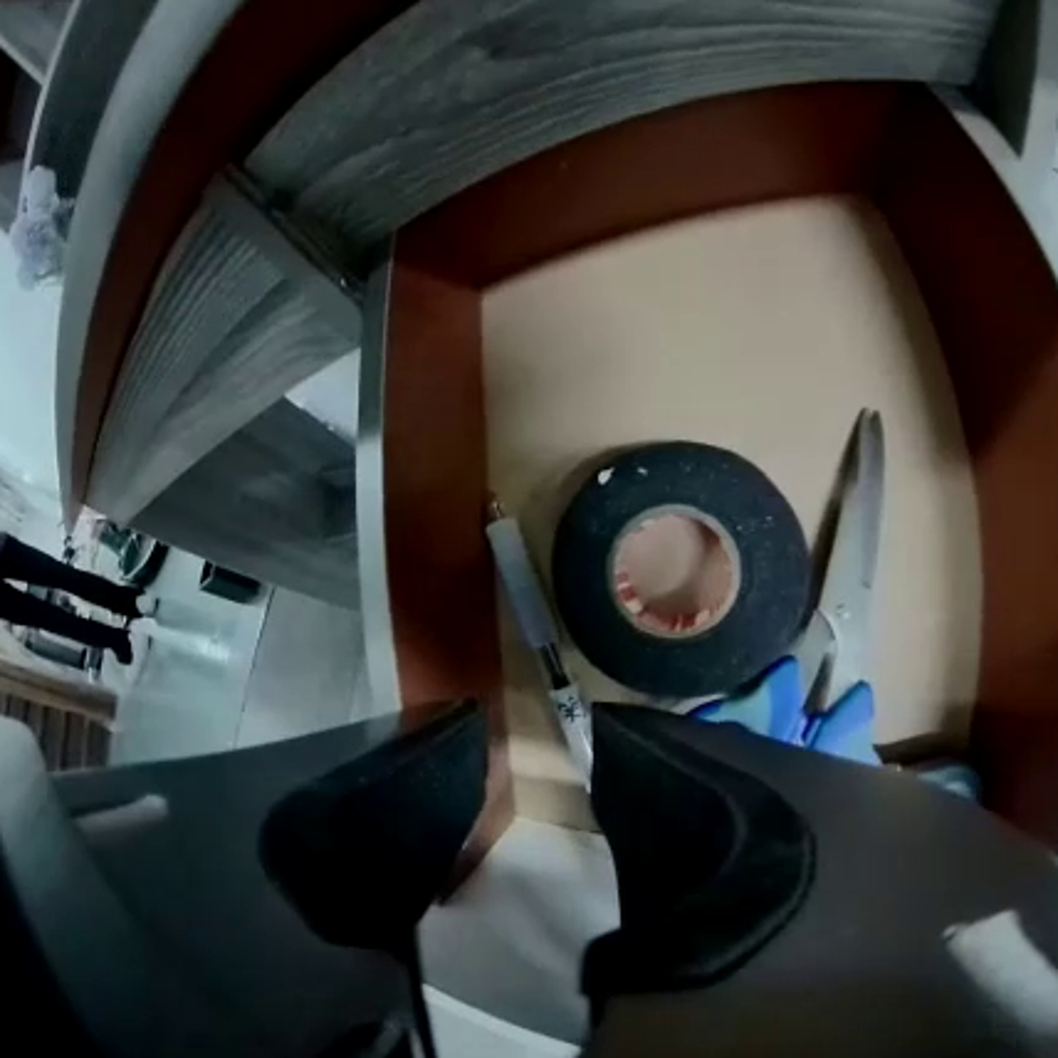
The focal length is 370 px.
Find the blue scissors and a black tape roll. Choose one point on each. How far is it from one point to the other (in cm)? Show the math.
Blue scissors: pixel (814, 698), depth ≈ 8.3 cm
Black tape roll: pixel (685, 478), depth ≈ 9.5 cm
Gap in the image plane ≈ 6.9 cm
Depth gap = 9.5 − 8.3 = 1.2 cm
Distance = √(gap in the image plane² + depth gap²) = √(6.9² + 1.2²) = 7.0 cm
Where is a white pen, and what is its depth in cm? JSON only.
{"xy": [527, 601], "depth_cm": 12.5}
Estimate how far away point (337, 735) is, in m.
0.066
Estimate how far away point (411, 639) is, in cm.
9.8
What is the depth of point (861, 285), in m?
0.091
